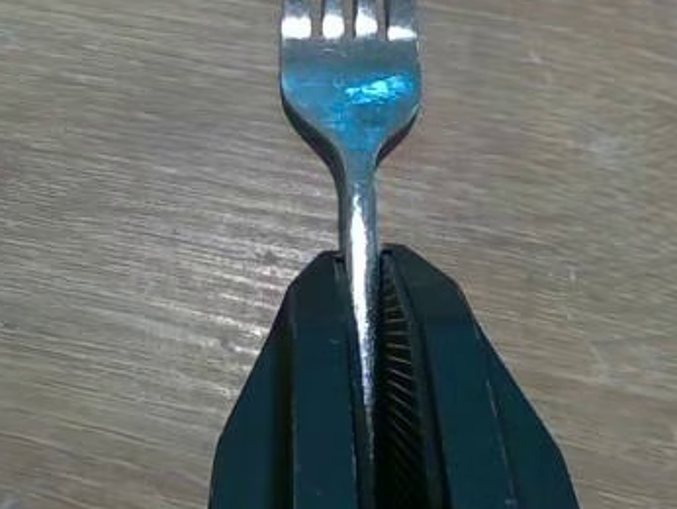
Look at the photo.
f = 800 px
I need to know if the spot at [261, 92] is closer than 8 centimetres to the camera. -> No
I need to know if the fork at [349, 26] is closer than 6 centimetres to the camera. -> No
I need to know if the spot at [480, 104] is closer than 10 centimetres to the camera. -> No
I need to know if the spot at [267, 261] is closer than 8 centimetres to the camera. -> No
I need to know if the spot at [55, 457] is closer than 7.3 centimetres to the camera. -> No
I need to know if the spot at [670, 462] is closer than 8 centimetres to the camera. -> No
